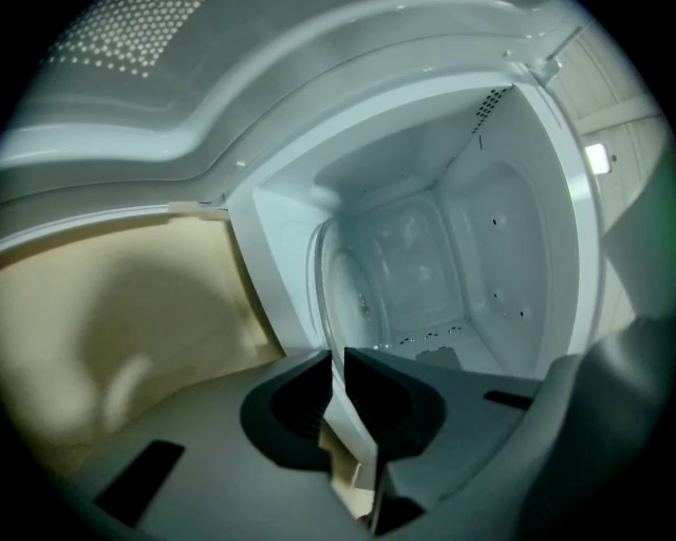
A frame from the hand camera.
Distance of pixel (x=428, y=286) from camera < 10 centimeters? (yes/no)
No.
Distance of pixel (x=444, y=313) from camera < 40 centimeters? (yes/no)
Yes.
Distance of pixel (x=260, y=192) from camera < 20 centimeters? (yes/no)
Yes.
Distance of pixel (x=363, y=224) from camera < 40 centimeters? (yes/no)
Yes.
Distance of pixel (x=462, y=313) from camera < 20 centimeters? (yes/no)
No.
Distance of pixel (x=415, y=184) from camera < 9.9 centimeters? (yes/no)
No.
